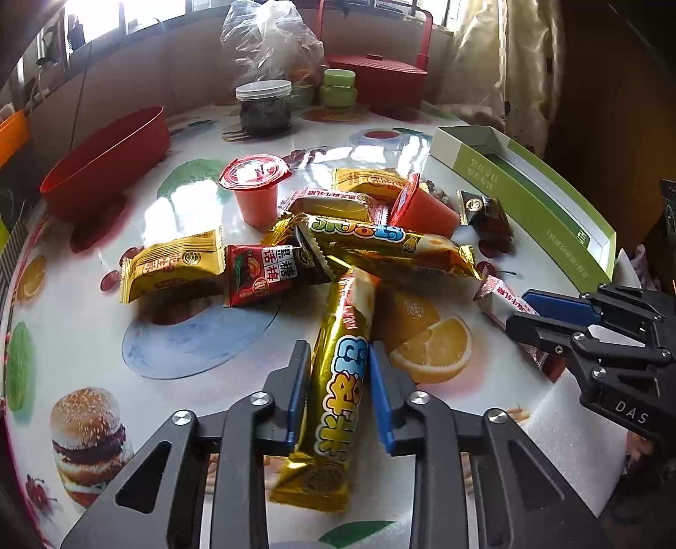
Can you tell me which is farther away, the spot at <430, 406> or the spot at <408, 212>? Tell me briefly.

The spot at <408, 212>, by depth.

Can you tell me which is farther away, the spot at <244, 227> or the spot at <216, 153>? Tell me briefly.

The spot at <216, 153>, by depth.

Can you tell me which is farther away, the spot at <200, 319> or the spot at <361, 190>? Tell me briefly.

The spot at <361, 190>, by depth.

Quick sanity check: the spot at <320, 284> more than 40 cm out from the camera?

no

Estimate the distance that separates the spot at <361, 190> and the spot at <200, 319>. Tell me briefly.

Around 14 cm.

